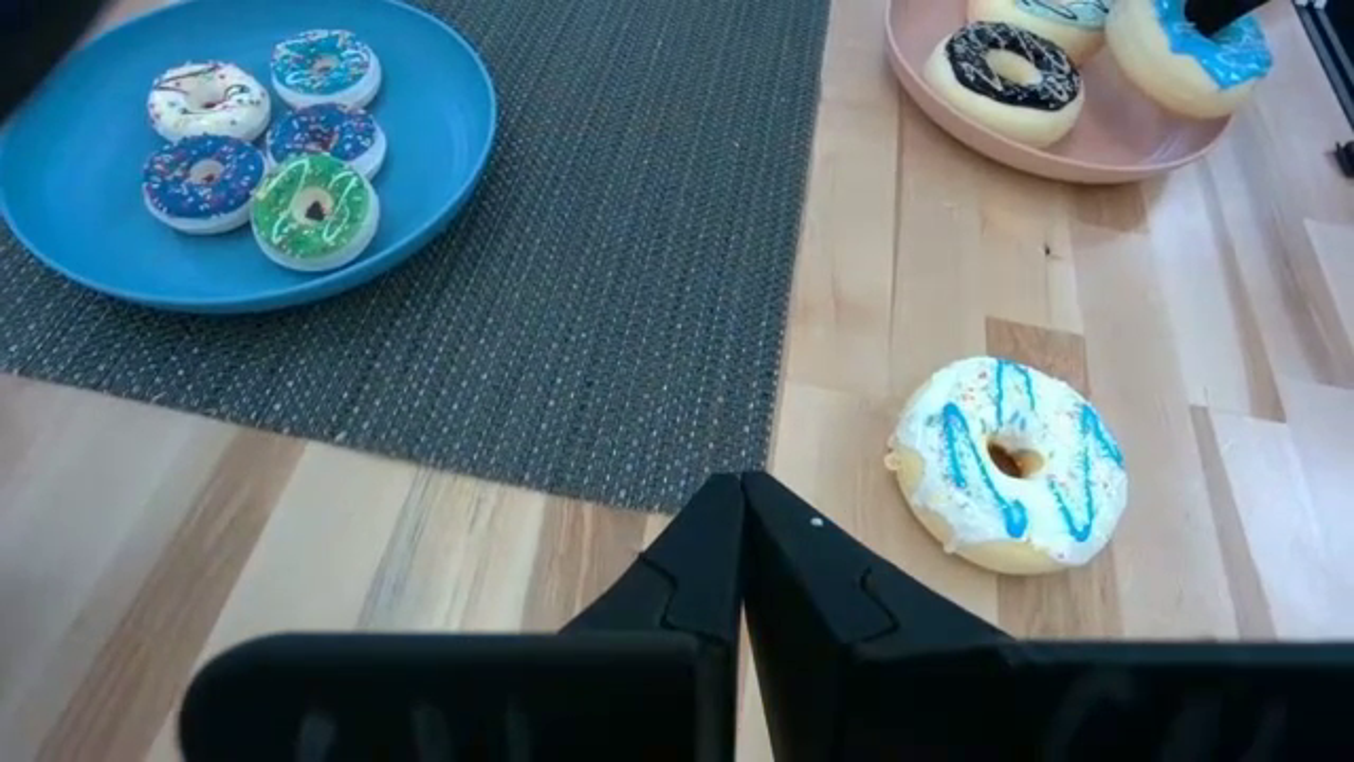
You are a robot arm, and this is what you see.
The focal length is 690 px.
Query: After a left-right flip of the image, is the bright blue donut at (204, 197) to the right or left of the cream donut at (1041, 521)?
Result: right
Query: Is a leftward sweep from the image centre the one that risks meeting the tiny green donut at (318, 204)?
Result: yes
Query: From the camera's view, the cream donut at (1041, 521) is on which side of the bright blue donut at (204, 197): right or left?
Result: right
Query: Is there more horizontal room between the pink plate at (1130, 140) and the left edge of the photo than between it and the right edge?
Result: yes
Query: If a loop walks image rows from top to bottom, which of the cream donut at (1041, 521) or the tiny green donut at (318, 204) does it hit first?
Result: the tiny green donut
